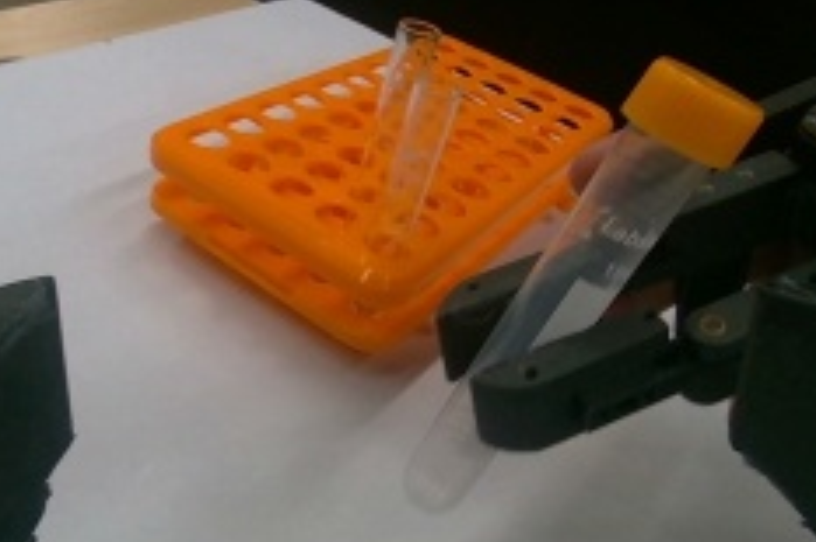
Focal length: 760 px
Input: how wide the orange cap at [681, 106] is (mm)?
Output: Approximately 12 millimeters
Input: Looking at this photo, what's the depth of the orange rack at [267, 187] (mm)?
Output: Approximately 291 millimeters
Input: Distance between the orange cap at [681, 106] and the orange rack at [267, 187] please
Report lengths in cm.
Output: Approximately 18.6 centimeters
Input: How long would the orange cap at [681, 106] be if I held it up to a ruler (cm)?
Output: Approximately 1.9 centimeters
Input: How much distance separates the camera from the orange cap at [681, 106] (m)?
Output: Approximately 0.123 meters
